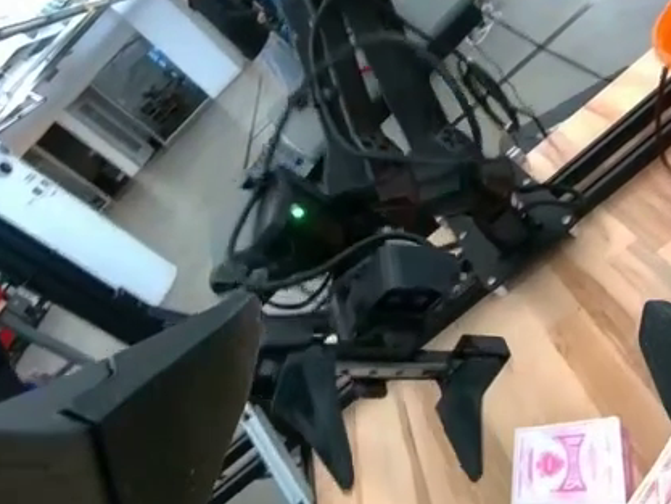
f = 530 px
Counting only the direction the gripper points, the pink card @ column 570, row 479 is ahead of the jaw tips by 210 mm.
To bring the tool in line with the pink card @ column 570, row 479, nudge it right.
